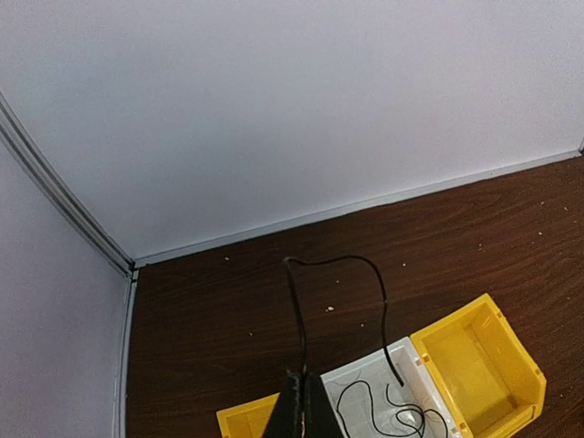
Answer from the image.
### Roughly how far is pixel x=297, y=366 from pixel x=419, y=45 in the actual scene?
19.5 inches

### Give the 3D distance separating pixel x=313, y=82 and pixel x=513, y=305.
17.6 inches

### Can you tell how far pixel x=297, y=366 is from the camera?
15.9 inches

